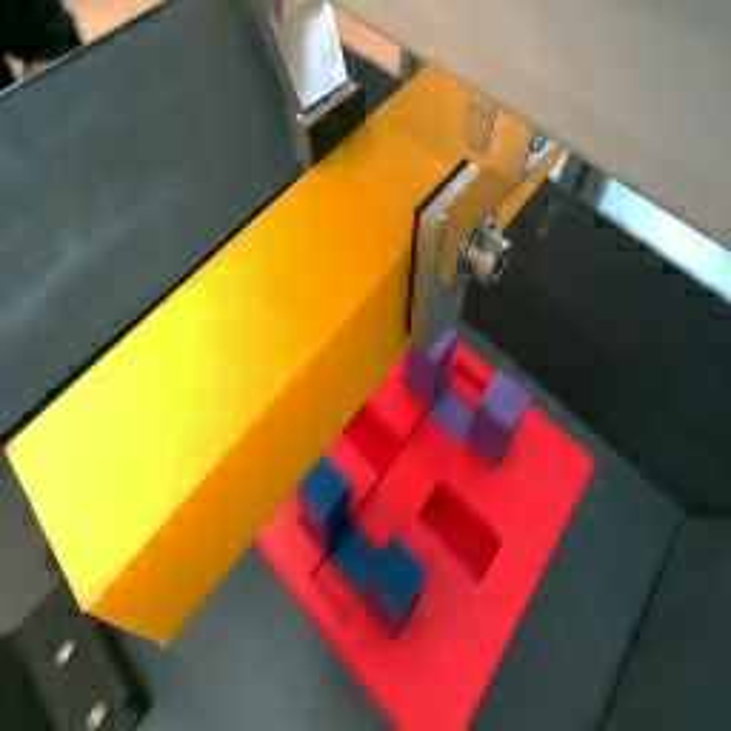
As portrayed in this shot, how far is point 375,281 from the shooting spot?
12.6 cm

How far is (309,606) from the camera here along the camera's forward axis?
336 millimetres

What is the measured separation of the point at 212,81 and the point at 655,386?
0.55m

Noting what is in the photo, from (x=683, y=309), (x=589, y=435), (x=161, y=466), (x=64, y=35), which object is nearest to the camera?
(x=161, y=466)

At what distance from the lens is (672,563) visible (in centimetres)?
38.7

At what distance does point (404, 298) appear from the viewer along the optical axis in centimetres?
14.3

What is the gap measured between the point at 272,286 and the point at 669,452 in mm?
421

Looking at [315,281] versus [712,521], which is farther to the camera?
[712,521]

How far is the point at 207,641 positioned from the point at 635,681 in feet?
1.14

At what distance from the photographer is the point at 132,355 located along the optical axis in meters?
0.12

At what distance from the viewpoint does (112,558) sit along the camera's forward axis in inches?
3.77

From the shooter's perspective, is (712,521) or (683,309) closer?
(683,309)

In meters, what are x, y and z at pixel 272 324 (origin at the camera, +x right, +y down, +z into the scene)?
(-0.023, -0.008, 0.121)

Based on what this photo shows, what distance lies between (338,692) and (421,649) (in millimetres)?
84

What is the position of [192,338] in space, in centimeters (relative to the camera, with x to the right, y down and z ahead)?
(-4.4, -0.5, 12.0)

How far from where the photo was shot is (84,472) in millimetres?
104

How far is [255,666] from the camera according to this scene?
0.37 meters

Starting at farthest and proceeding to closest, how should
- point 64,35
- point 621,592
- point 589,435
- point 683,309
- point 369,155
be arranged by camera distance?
point 64,35, point 589,435, point 621,592, point 683,309, point 369,155

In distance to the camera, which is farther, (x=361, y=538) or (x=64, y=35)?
(x=64, y=35)

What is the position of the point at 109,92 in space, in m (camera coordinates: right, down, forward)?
(-0.277, -0.229, 0.494)

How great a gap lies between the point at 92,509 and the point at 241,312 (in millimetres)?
51

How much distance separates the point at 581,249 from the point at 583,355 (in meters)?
0.08

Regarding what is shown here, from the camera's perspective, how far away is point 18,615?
0.39 meters
